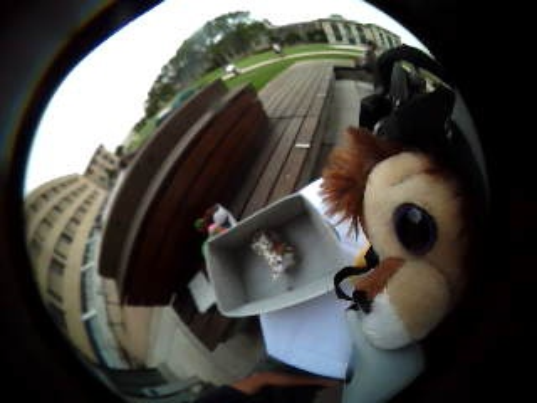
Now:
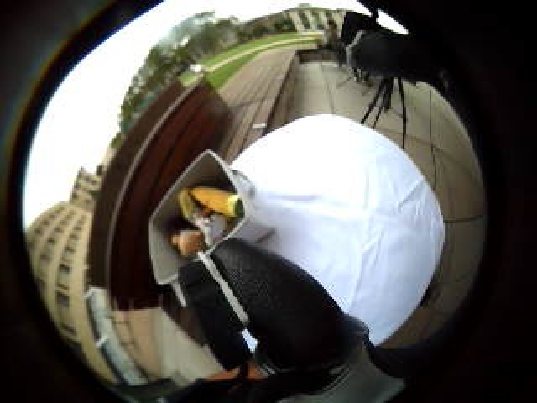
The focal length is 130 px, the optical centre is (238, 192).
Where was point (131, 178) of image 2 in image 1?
[167, 176]
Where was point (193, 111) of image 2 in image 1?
[237, 116]
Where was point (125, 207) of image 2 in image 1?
[155, 205]
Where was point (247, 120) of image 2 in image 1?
[289, 135]
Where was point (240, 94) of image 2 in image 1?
[280, 106]
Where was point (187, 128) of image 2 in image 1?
[228, 133]
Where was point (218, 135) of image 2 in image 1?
[258, 145]
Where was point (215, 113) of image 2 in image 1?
[256, 121]
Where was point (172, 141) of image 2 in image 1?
[212, 144]
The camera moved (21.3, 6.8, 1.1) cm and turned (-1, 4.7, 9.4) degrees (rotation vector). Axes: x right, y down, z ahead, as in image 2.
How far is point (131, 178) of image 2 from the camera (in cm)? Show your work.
In image 1: (167, 176)
Lens distortion: too large to triangulate
Depth ≈ 81.1 cm
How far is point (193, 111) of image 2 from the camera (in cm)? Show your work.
In image 1: (237, 116)
Lens distortion: too large to triangulate
Depth ≈ 112.2 cm
